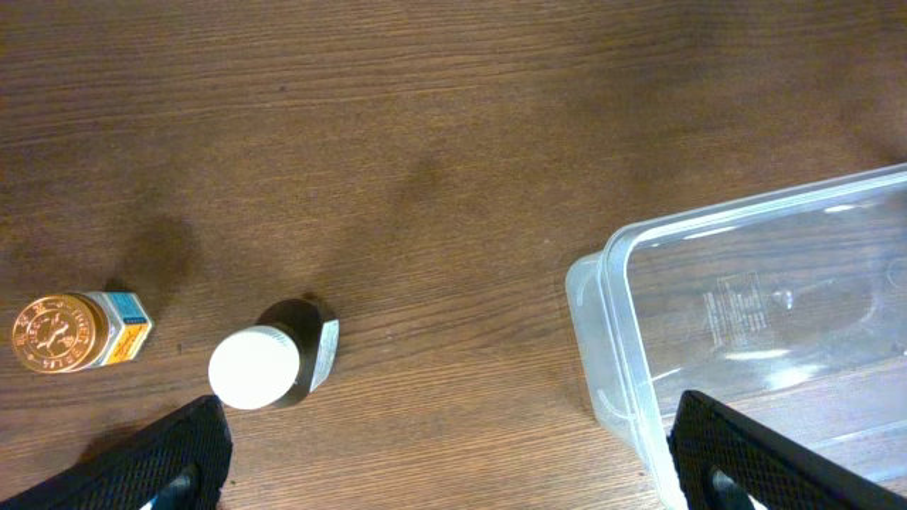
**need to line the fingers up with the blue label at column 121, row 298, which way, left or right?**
Left, judging by the image.

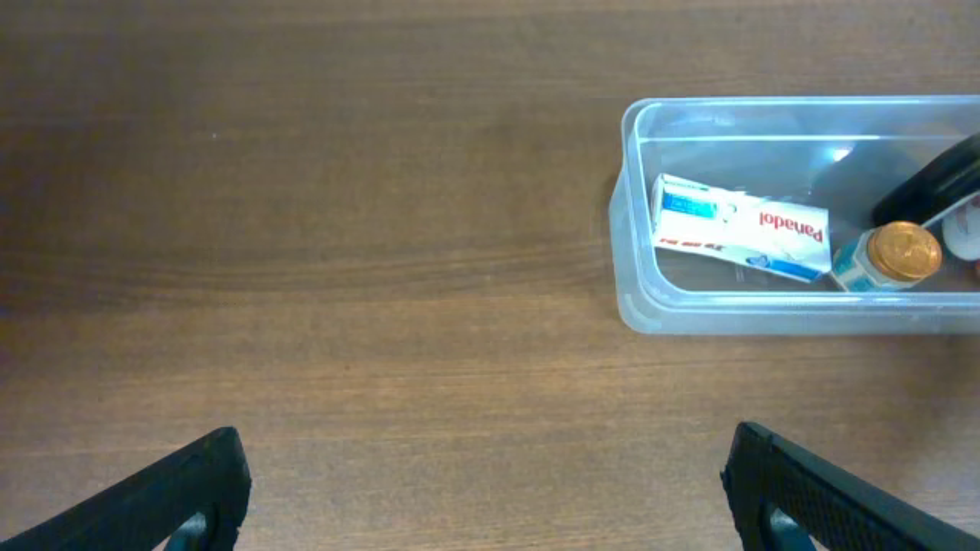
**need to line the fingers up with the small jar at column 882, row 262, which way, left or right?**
Right, judging by the image.

